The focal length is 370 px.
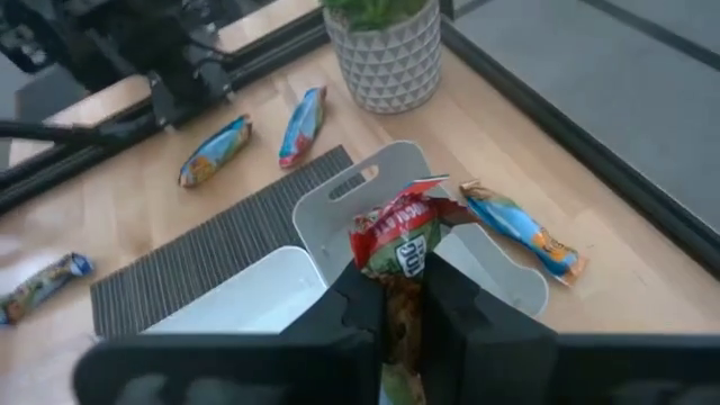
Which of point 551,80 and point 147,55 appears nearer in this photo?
point 147,55

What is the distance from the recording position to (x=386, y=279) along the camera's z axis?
8.4cm

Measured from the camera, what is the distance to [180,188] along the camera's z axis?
503mm

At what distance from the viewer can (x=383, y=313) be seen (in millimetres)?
73

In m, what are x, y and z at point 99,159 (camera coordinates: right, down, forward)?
(-0.405, -0.065, 0.568)

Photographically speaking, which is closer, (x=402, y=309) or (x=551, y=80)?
(x=402, y=309)

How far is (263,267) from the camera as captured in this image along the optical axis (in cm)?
32.3

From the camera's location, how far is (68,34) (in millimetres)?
341

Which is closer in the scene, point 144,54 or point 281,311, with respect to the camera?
point 281,311

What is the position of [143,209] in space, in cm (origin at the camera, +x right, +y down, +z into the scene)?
(-29.4, 1.3, 49.8)

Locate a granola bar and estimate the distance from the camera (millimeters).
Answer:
(399, 242), 86 millimeters

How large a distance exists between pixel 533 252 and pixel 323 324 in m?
0.331

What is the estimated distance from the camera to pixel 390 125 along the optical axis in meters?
0.473

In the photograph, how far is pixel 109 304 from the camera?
1.410 ft

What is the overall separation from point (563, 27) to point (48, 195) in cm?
202.5

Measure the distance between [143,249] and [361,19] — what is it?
0.385 meters

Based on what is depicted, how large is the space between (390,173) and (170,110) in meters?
0.386

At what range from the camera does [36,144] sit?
61.5 cm
